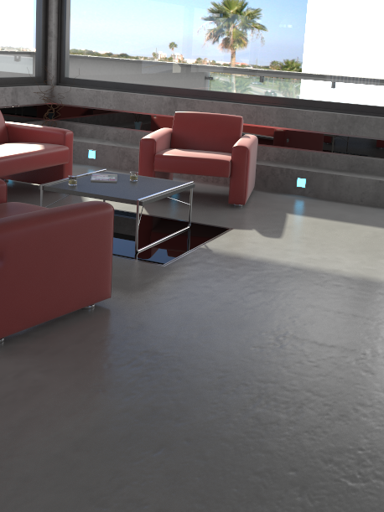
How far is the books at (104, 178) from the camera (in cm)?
675.2
